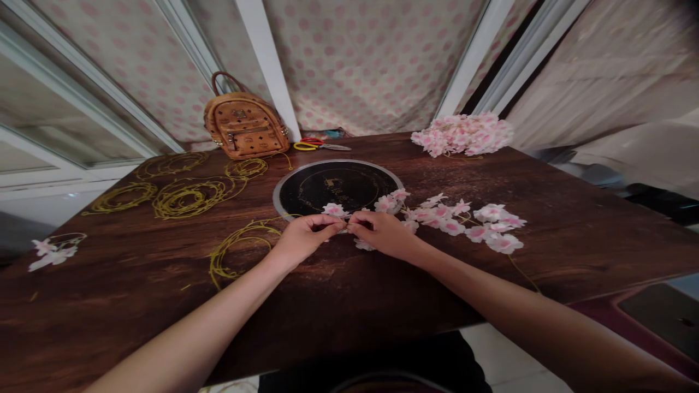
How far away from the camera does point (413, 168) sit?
0.482 metres

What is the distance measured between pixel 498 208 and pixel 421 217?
14.3 cm

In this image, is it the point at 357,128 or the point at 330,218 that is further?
the point at 357,128

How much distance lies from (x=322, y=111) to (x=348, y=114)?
109mm

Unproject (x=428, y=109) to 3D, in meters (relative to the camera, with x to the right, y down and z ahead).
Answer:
(0.373, -0.483, 0.733)

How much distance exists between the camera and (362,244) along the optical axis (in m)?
0.280

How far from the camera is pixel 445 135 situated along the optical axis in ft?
1.691

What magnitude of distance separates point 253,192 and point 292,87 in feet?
1.692

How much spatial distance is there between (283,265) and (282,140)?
0.485m

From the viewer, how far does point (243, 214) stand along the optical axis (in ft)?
1.209

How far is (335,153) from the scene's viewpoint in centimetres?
55.8

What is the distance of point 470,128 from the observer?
18.68 inches

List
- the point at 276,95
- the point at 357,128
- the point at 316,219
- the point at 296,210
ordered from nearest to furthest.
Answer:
the point at 316,219 → the point at 296,210 → the point at 276,95 → the point at 357,128

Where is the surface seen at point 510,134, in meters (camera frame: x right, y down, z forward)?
(0.485, -0.228, 0.491)

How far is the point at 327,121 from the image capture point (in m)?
0.671

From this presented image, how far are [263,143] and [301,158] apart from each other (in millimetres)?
120

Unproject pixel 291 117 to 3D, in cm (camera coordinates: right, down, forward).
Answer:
(-16.4, -33.5, 55.9)

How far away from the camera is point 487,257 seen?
0.281m

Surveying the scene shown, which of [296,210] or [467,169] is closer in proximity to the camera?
[296,210]

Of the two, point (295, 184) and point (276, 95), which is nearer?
point (295, 184)

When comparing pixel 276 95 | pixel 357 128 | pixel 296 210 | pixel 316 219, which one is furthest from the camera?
pixel 357 128

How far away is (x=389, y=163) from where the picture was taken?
504mm

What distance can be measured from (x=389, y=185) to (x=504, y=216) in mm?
226
